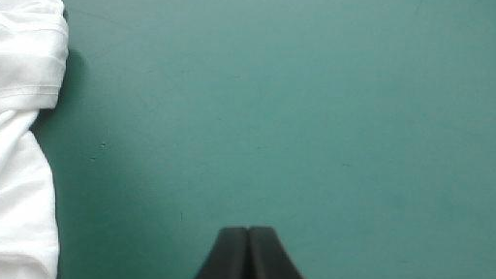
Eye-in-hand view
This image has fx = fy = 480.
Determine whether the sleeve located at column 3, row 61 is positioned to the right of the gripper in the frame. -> No
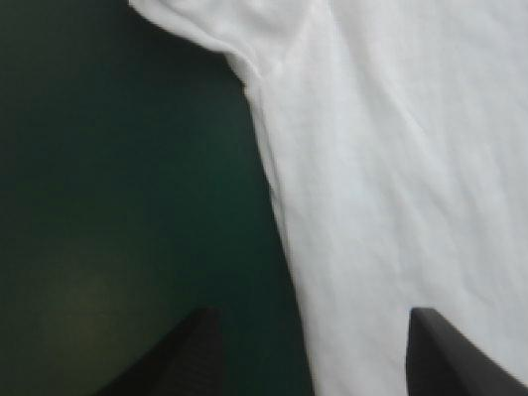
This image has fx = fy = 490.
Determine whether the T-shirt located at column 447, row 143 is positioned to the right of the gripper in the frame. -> Yes
